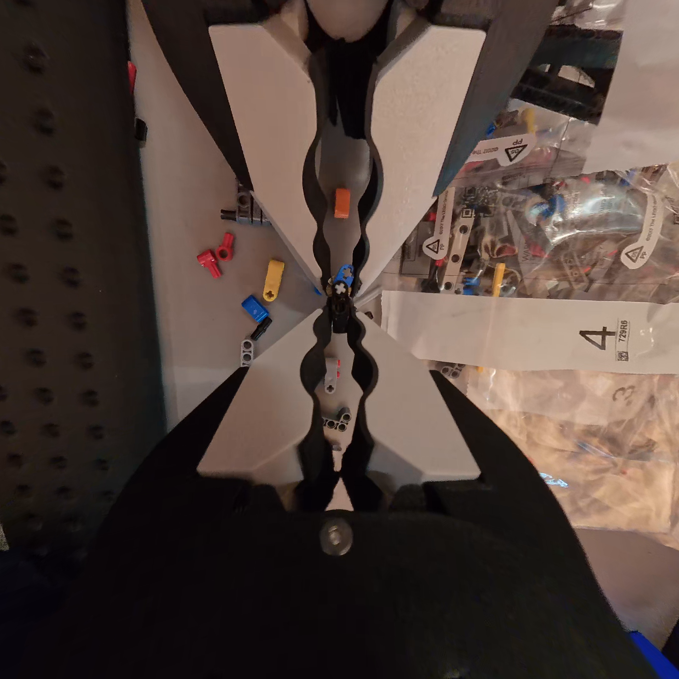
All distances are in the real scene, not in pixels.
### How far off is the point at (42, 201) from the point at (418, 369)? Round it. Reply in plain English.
The 3D distance between the point at (418, 369) and the point at (42, 201) comes to 18 centimetres.

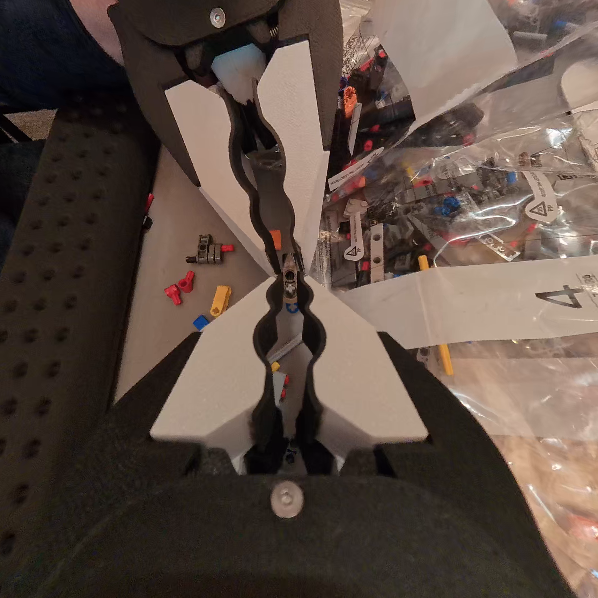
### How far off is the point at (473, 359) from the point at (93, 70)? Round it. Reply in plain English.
The 3D distance between the point at (93, 70) and the point at (473, 359) comes to 36 centimetres.

